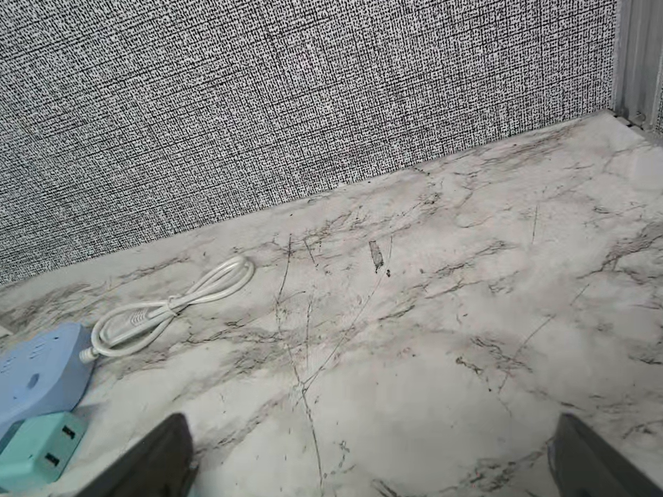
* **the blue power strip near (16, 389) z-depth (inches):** 13.4
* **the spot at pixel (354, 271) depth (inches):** 13.6
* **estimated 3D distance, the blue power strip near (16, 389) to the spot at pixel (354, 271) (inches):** 11.5
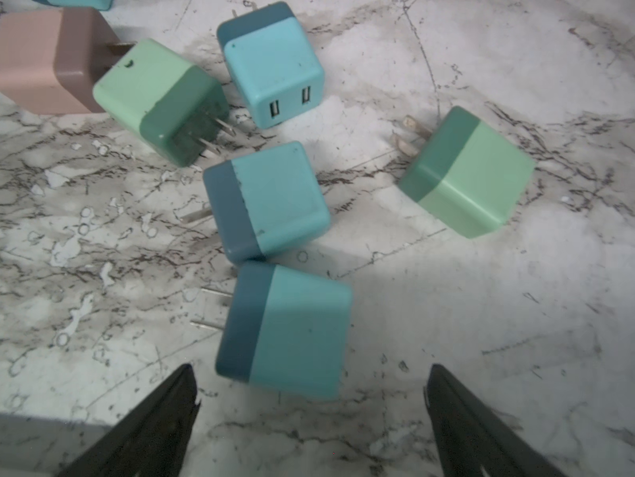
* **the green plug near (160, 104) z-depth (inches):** 4.5
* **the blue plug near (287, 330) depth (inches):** 3.9
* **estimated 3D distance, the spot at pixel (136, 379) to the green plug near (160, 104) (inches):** 4.5
